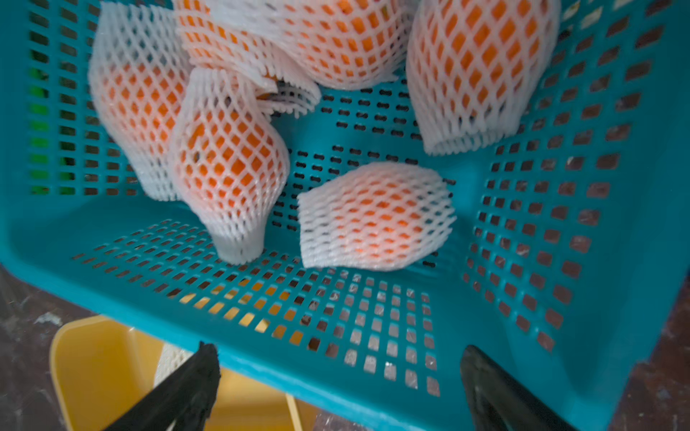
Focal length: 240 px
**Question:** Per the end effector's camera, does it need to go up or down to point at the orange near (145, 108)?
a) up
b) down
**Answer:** a)

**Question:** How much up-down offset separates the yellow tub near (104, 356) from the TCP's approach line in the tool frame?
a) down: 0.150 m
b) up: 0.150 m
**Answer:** a)

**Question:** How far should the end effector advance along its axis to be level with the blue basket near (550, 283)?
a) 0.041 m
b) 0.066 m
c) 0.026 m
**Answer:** c)

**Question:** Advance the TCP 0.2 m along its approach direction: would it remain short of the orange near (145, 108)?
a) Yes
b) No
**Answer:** b)

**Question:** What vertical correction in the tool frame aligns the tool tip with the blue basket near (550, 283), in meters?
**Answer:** Up: 0.012 m.

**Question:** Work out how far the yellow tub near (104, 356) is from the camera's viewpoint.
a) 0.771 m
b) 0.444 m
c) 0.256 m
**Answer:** c)

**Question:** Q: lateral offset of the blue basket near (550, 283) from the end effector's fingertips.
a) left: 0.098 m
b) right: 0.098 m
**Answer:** b)

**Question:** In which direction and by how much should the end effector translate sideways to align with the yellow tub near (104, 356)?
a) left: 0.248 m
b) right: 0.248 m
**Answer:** a)

